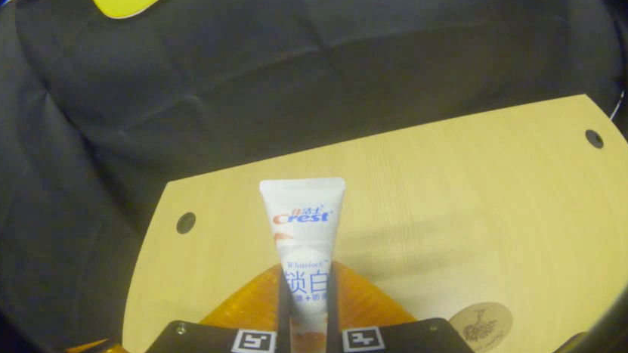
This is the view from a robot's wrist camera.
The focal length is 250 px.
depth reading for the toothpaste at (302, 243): 0.128 m.
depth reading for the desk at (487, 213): 0.262 m.
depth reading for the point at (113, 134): 0.462 m.
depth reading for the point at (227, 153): 0.520 m.
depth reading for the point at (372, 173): 0.380 m.
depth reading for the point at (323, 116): 0.439 m.
